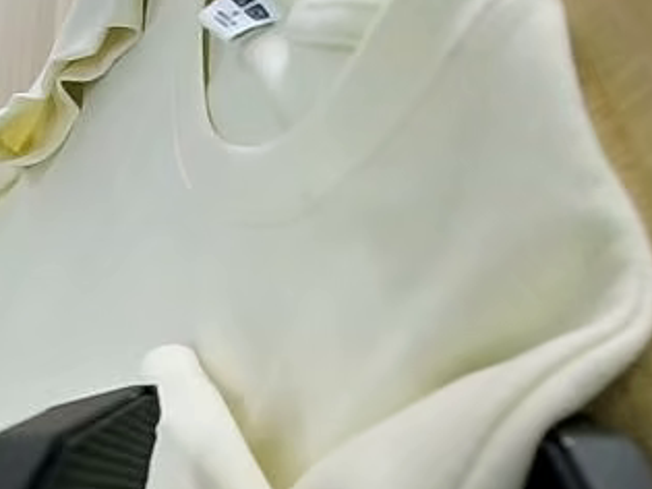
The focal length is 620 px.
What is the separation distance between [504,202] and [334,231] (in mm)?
41

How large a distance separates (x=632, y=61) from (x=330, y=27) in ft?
0.211

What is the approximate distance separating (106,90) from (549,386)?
10.20 inches

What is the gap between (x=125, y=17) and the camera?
26.5cm

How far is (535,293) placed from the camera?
0.084m

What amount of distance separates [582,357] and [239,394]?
0.254 ft

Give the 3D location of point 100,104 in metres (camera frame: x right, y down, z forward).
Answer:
(-0.099, -0.061, 0.283)

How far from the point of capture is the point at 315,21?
0.479ft

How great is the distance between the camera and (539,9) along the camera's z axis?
106 millimetres

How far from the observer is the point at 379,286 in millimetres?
111

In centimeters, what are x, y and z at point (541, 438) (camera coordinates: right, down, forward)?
(2.4, 2.1, 6.7)

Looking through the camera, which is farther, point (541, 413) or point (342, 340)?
point (342, 340)

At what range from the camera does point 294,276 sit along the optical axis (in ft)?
0.428

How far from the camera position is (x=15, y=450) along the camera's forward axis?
0.067 metres

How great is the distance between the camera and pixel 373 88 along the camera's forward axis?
0.124m

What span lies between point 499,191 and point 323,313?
0.137 feet

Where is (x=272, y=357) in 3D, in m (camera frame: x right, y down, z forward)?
(-0.011, 0.023, 0.128)

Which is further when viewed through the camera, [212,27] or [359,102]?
[212,27]

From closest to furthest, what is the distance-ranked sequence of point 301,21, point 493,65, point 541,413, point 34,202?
point 541,413 < point 493,65 < point 301,21 < point 34,202

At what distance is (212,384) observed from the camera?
13.8 cm

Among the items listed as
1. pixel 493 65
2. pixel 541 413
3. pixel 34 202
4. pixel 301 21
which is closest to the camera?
pixel 541 413

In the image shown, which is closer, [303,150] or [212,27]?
[303,150]
